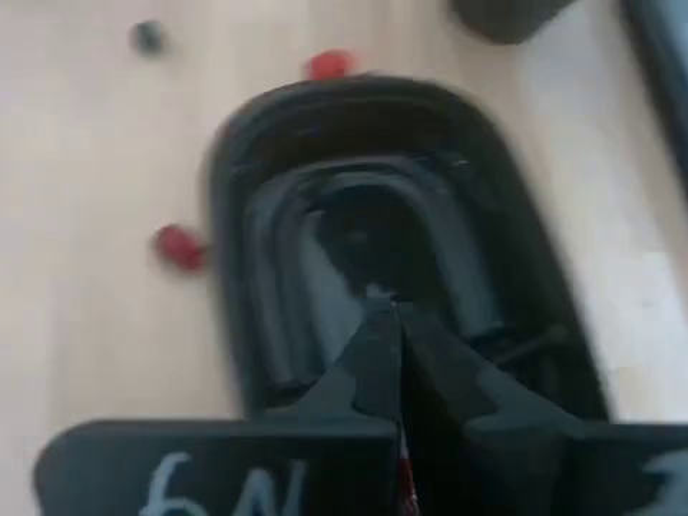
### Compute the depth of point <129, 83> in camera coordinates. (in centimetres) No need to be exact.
approximately 25cm

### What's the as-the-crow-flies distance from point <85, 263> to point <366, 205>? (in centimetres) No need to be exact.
approximately 14cm

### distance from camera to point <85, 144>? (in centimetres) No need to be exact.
approximately 23cm

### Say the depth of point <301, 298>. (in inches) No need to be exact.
approximately 9in

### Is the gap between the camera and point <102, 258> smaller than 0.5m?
yes

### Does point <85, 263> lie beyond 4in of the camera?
yes

